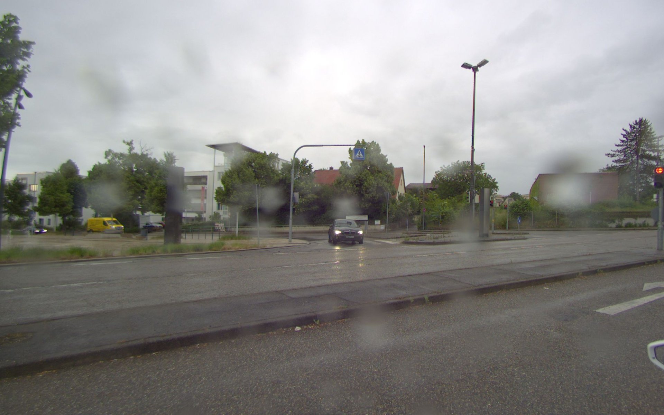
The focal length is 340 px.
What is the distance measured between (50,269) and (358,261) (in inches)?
307

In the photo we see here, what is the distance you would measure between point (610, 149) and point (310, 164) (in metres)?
59.1

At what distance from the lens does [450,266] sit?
831cm

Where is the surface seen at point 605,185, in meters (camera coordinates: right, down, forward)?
(53.58, -4.59, 67.33)

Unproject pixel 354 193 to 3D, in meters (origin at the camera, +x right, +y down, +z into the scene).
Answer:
(2.51, -1.96, 42.78)

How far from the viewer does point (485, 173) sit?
7879 centimetres

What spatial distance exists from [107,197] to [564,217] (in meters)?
48.9

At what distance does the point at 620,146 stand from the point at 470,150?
6493 centimetres

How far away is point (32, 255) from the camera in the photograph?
10430mm

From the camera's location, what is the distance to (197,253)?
472 inches

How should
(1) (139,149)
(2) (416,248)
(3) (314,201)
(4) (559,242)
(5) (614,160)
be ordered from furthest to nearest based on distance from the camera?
(5) (614,160), (1) (139,149), (3) (314,201), (4) (559,242), (2) (416,248)

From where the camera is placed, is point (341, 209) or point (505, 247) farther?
point (341, 209)

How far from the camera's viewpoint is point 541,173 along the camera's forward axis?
72.3 metres

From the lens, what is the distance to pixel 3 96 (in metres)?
11.8

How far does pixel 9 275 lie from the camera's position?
24.1 ft

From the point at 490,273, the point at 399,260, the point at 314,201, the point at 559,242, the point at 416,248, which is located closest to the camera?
the point at 490,273

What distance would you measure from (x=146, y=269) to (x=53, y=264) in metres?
2.93

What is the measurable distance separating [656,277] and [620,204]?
138ft

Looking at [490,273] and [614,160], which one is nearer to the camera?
[490,273]

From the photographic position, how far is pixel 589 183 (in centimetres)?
6852

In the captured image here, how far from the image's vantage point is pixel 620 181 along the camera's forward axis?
65016mm

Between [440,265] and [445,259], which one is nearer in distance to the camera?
[440,265]

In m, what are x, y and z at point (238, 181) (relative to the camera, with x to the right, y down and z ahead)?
(-7.71, -2.23, 27.34)
